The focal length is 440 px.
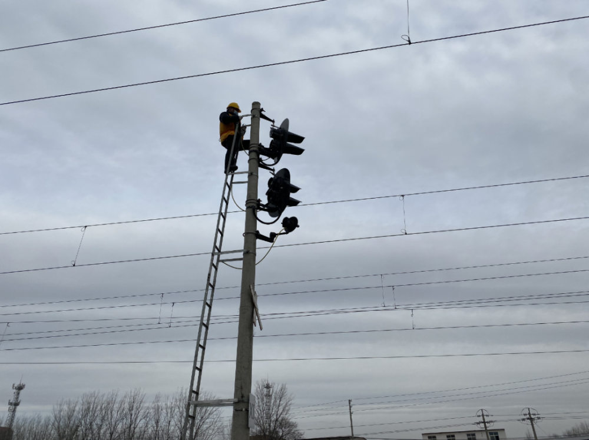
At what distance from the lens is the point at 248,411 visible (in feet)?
17.6

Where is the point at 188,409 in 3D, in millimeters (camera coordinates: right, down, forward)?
(-1344, 2397, 5594)

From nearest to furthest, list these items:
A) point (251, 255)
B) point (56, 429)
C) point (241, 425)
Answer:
point (241, 425) → point (251, 255) → point (56, 429)

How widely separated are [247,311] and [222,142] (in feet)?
10.9

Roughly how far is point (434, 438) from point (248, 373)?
65735 millimetres

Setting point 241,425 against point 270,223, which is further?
point 270,223

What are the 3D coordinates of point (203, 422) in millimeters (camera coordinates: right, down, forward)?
(-7133, 15837, 34688)

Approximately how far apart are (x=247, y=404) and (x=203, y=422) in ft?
108

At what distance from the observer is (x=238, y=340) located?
5.77m

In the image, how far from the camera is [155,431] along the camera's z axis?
129 feet

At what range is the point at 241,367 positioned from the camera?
5.57 meters

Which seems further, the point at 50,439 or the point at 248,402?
the point at 50,439

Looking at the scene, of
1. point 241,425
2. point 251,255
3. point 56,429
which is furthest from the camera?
point 56,429

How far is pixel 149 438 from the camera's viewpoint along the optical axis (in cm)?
3912

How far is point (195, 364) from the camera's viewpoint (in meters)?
5.91

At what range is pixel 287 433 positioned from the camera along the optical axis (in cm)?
4622

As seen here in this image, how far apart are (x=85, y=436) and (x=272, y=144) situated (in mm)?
42581

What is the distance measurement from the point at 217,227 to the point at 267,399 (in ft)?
151

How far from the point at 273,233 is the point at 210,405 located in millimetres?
2523

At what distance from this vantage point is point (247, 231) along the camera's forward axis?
6.50m

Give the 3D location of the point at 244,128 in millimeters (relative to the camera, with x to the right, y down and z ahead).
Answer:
(-872, -1600, 7754)

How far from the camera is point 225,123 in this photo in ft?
25.7

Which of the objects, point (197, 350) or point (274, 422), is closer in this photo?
point (197, 350)
